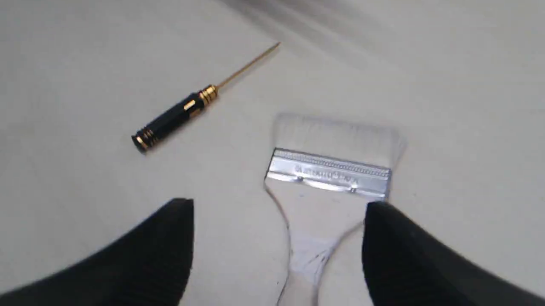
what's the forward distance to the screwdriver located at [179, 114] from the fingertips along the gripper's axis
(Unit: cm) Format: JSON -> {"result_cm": 21.6}
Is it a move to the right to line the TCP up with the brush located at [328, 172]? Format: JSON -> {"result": true}
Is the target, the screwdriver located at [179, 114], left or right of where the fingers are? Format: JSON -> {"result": "left"}
